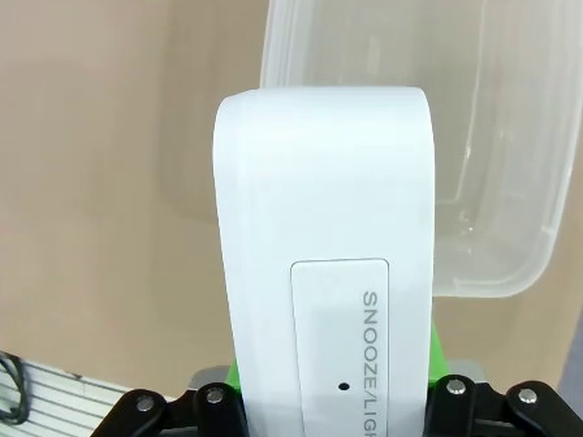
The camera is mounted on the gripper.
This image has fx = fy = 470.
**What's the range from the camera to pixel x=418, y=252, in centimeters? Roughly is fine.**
about 9cm

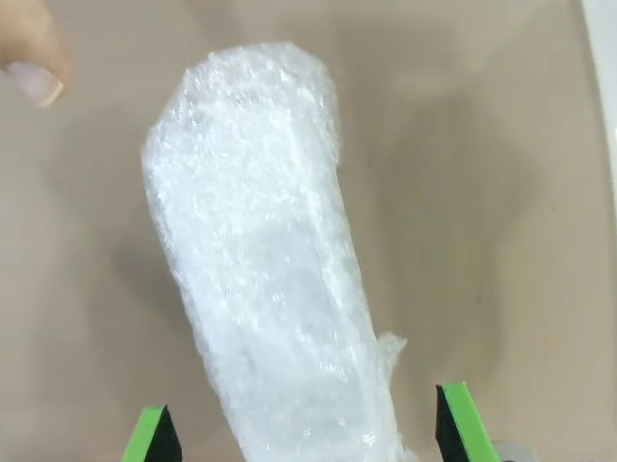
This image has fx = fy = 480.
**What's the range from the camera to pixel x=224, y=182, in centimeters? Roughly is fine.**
about 14cm

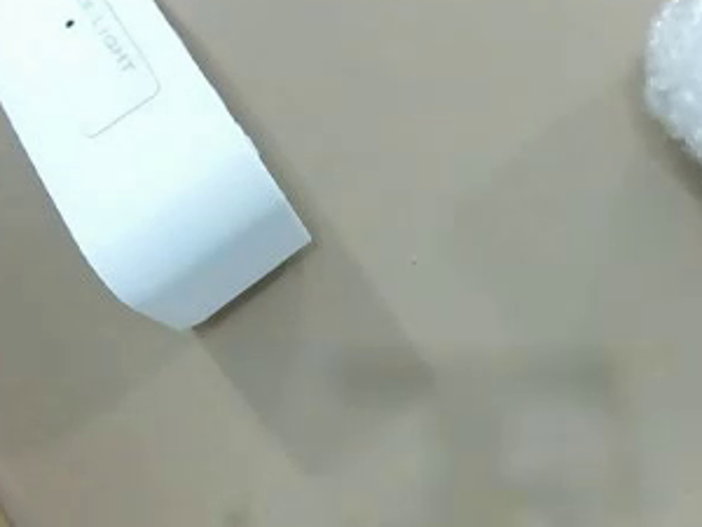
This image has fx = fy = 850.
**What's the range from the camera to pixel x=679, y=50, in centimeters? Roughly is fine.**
about 20cm

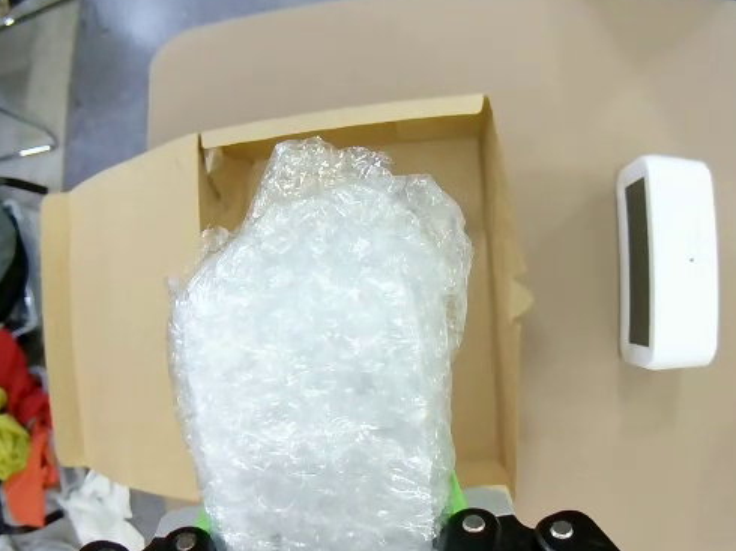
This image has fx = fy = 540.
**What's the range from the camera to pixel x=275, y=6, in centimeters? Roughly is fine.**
about 139cm

